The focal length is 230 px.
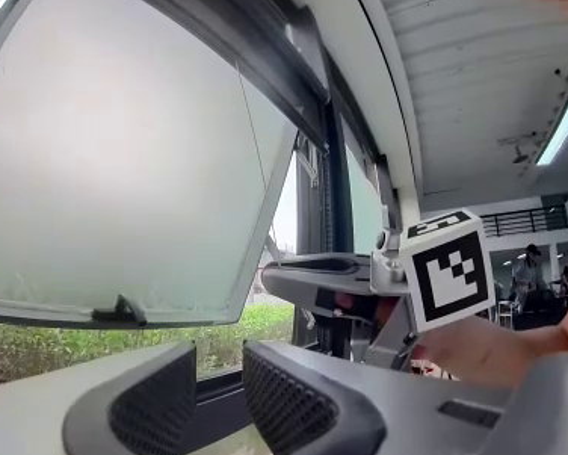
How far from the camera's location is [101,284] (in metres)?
0.376

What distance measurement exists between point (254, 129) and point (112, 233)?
0.504 meters

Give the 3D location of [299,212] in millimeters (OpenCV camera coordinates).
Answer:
(51, -48, 735)

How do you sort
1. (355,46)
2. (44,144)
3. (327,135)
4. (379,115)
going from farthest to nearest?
(379,115) > (355,46) > (327,135) > (44,144)

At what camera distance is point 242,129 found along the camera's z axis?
632 mm

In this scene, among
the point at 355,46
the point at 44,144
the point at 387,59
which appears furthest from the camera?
the point at 387,59

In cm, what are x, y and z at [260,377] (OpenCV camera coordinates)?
(-0.7, 6.8, 9.4)

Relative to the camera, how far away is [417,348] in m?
0.196

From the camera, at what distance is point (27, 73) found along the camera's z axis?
18.8cm

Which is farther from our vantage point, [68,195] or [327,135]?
[327,135]

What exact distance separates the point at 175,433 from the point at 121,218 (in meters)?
0.452

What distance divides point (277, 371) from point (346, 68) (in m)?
1.780

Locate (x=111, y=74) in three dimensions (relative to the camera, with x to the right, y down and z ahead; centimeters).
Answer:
(-32.0, -31.6, 31.7)

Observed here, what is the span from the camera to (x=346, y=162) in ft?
2.433

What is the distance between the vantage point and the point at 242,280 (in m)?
0.729

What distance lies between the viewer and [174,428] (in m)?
0.076

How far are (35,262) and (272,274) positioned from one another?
0.443 metres

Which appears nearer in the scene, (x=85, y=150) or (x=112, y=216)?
(x=85, y=150)

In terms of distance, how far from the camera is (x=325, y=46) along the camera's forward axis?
4.039 ft

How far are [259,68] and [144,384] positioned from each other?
753 millimetres

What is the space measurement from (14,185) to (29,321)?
0.257m

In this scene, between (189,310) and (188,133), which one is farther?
(189,310)

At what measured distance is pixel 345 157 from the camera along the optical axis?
0.737 meters
